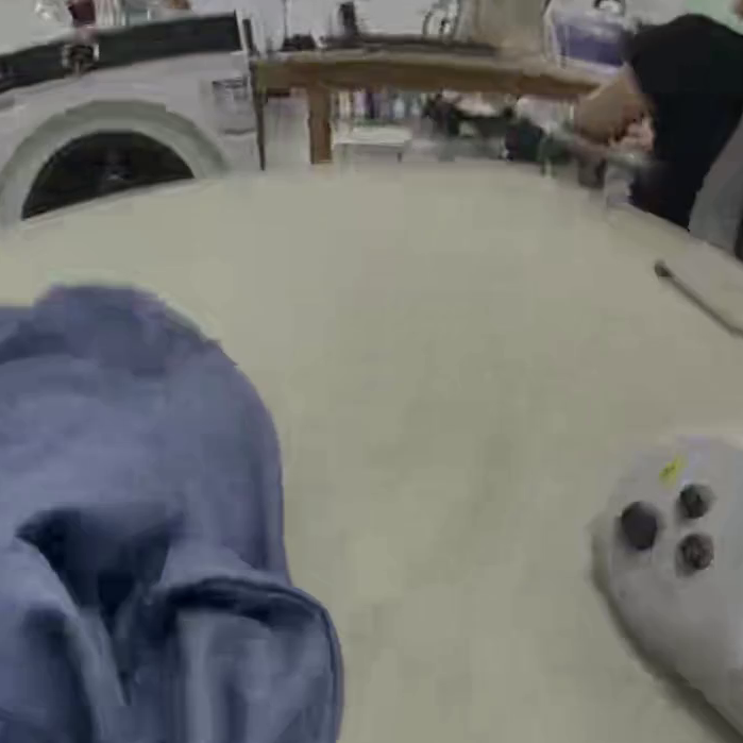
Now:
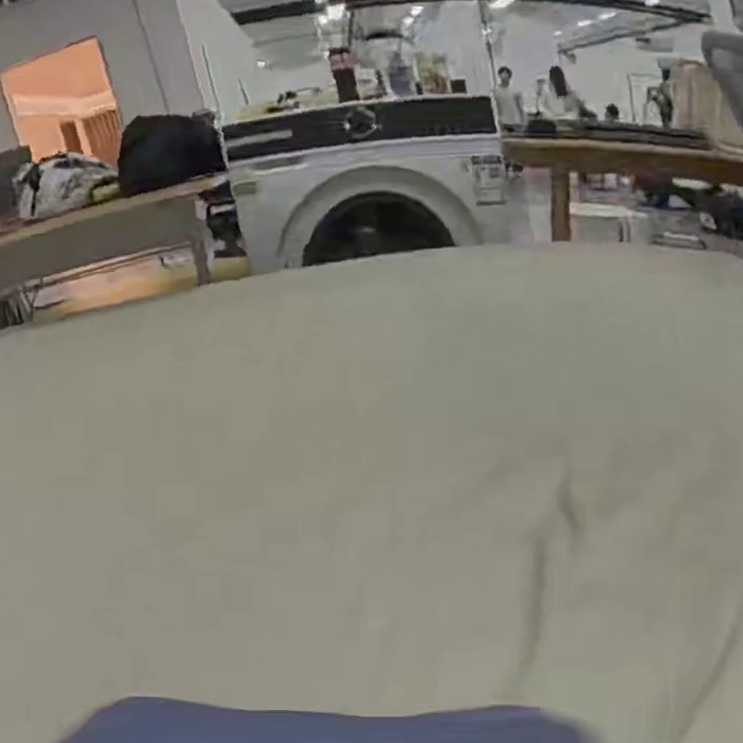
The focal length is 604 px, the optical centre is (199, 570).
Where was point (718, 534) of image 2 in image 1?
[472, 658]
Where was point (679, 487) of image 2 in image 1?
[408, 551]
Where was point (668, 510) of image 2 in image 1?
[377, 613]
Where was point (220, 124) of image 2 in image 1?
out of view
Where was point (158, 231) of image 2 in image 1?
out of view
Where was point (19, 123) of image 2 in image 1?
out of view
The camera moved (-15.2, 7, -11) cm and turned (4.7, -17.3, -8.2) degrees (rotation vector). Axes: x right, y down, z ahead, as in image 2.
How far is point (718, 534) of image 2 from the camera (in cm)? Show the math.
In image 1: (472, 658)
Lens distortion: too large to triangulate
Estimated depth ~ 23.7 cm
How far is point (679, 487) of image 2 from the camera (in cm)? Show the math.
In image 1: (408, 551)
Lens distortion: too large to triangulate
Estimated depth ~ 27.3 cm
